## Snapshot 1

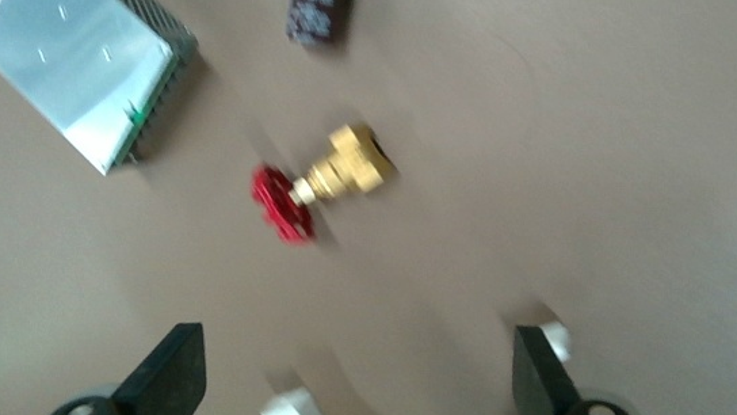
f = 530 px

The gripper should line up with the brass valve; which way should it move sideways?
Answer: Left
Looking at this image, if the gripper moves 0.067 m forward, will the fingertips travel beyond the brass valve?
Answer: No
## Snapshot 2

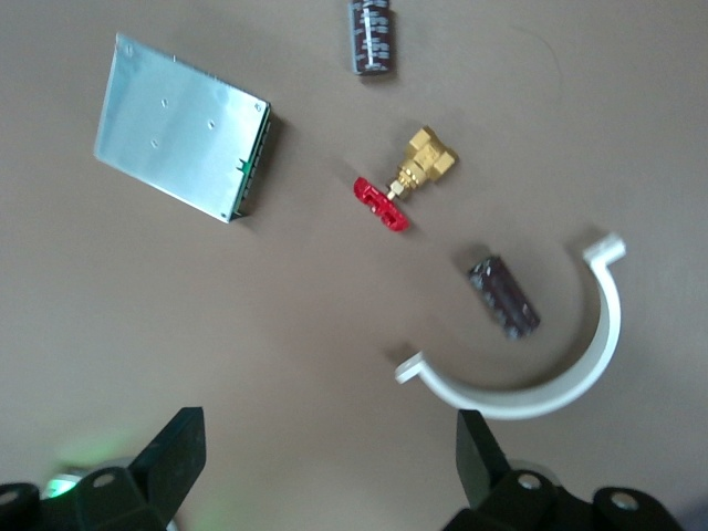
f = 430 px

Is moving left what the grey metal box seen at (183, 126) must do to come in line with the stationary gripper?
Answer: No
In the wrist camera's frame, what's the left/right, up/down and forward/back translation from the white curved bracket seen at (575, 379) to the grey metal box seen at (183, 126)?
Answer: Left by 0.308 m; up by 0.198 m; back by 0.009 m
